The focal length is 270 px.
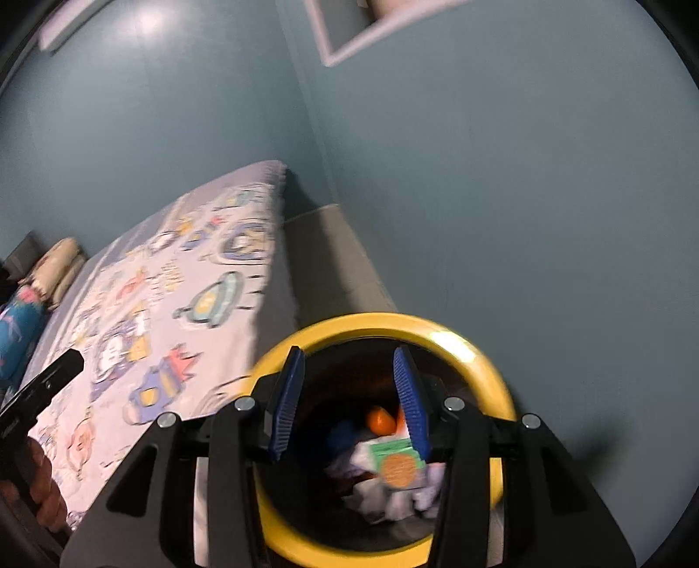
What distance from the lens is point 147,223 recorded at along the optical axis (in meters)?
1.28

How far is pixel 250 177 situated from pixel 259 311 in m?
0.96

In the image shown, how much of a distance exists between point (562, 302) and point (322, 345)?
0.25 m

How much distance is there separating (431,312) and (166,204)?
1.77m

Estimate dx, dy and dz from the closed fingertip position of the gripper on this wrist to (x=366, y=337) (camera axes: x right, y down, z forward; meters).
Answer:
(0.018, 0.023, 0.165)

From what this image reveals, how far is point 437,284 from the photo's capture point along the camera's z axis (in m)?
0.50

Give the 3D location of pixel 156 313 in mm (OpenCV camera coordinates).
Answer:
(-467, 72, 526)

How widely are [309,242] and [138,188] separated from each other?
50.30 inches

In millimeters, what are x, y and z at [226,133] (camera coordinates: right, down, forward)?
(-742, -912, 1311)

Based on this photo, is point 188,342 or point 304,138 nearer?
point 188,342

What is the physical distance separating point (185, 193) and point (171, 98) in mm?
662

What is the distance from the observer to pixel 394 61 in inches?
11.44

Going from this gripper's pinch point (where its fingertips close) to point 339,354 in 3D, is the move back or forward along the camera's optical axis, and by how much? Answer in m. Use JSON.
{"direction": "forward", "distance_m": 0.175}

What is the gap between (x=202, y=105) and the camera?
1.15 metres

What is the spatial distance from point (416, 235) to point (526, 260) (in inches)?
12.25

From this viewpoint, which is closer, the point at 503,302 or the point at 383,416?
the point at 503,302

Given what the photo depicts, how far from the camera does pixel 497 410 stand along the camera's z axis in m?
0.19

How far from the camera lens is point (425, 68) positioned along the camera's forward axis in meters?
0.24

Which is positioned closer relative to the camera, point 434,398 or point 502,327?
point 434,398

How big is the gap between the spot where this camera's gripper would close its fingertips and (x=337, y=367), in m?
0.19

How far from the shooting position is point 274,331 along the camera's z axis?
1.600ft

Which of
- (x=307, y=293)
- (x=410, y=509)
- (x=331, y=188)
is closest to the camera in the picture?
(x=410, y=509)

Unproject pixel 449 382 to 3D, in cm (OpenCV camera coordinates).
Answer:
(10.9, 10.6, 26.3)

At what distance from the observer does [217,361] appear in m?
0.38

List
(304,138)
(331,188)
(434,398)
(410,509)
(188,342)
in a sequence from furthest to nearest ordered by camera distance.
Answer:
(331,188)
(304,138)
(188,342)
(410,509)
(434,398)

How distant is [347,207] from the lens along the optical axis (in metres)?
1.31

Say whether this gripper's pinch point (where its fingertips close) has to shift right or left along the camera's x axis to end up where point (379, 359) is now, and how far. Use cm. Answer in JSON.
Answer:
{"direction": "right", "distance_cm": 3.5}
